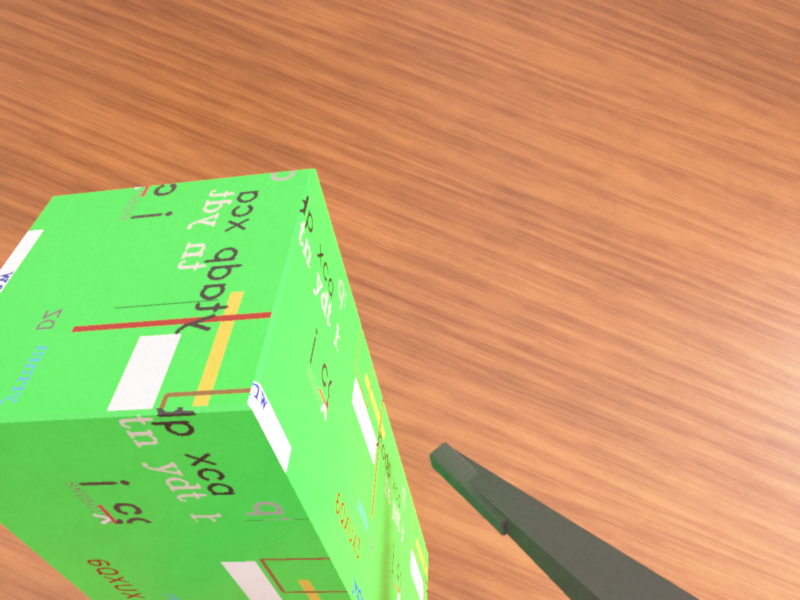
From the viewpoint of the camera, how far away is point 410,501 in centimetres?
25.9

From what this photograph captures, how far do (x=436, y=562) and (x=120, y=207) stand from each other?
0.287 metres

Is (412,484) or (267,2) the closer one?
(412,484)

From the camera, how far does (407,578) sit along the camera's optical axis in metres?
0.240

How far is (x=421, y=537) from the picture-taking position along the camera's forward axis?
0.281 meters

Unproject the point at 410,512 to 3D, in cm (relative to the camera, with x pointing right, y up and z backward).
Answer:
(0.4, -8.2, -25.7)

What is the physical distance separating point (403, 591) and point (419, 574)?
1.57 inches

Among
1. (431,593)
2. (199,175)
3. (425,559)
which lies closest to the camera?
(425,559)

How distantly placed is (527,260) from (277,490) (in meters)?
0.324

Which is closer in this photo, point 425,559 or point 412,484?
point 425,559

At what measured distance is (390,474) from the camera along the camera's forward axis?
22.2 centimetres

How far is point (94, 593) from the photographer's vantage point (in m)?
0.168

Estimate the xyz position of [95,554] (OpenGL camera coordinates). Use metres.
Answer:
(-0.069, -0.057, -0.151)

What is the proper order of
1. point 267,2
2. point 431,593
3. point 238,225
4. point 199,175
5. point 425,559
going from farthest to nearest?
1. point 267,2
2. point 199,175
3. point 431,593
4. point 425,559
5. point 238,225

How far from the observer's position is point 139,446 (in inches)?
4.64

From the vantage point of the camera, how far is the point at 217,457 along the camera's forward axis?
11.9 centimetres

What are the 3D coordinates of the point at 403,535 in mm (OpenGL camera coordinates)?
(1, -84, -238)

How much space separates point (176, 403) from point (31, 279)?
56mm

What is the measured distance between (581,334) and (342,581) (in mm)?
293

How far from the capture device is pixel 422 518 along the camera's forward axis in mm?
379

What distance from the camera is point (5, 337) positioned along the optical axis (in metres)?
0.130

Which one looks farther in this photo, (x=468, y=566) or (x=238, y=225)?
(x=468, y=566)

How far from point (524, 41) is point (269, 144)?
0.194 meters
